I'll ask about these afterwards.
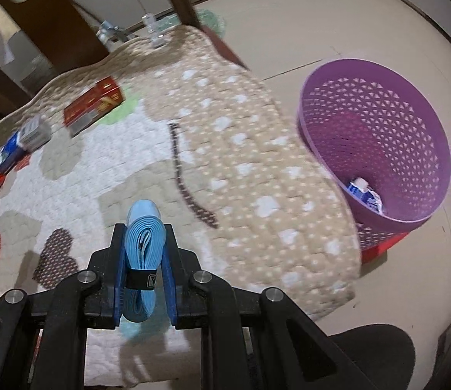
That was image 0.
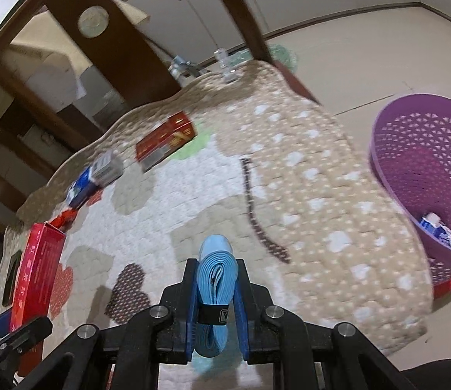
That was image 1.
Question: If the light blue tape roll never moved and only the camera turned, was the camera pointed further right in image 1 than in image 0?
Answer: no

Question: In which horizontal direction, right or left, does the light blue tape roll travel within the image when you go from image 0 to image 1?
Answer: right

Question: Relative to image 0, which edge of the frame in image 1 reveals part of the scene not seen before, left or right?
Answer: left

